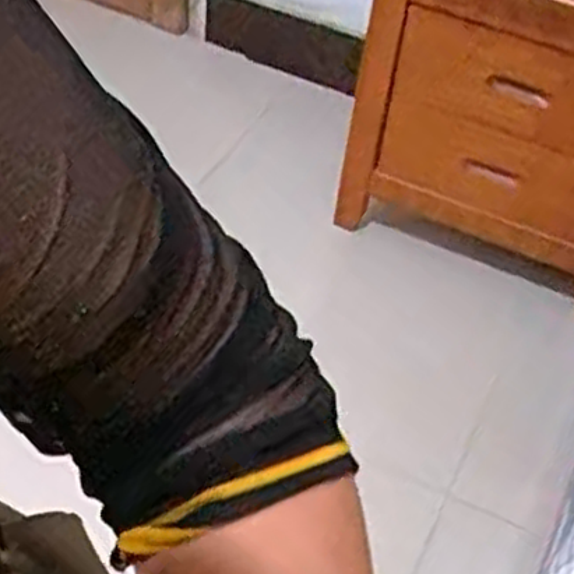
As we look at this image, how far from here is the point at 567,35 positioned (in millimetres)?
1245

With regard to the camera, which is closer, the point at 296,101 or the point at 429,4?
the point at 429,4

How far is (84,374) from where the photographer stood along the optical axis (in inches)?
12.07

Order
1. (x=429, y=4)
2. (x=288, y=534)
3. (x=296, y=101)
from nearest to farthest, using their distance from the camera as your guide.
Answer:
1. (x=288, y=534)
2. (x=429, y=4)
3. (x=296, y=101)

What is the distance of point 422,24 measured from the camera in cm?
139.7

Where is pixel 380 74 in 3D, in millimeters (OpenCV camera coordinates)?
(149, -335, 1484)

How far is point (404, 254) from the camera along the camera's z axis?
1.689 metres

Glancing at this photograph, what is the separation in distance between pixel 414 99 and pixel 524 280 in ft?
1.172

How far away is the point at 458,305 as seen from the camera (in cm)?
164.5

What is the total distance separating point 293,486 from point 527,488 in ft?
4.699

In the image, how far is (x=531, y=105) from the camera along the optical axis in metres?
1.341

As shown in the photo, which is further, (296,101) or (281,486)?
(296,101)

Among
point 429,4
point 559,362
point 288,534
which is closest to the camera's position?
point 288,534

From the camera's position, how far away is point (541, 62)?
129.0 centimetres

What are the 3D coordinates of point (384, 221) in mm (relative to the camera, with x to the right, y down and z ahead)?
(175, -115, 1641)

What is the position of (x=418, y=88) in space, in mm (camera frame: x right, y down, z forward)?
(204, -305, 1445)

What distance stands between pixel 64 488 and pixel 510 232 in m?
1.267

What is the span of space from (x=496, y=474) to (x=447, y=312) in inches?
12.32

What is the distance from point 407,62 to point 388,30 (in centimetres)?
6.2

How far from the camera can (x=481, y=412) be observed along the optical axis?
1.690 m

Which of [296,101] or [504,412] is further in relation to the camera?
[296,101]

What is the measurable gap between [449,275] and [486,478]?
386 mm

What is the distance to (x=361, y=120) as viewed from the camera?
1.554m
